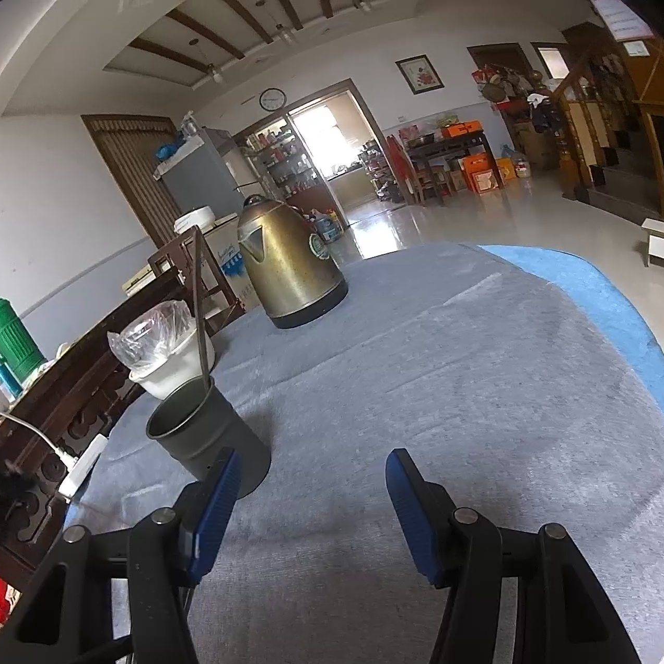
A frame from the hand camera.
Q1. Suppose someone rolled the brass-coloured kettle directly at the dark holder cup. Would it head toward the right or left of the photo?
A1. Left

Q2. Which way would a fan aimed from the brass-coloured kettle at the dark holder cup push the air, left or right as seen by the camera?
A2. Left

Q3. Which side edge, left or right, could the white bowl at (181, 366) reach only after the longer sideways trip?
A3. Right

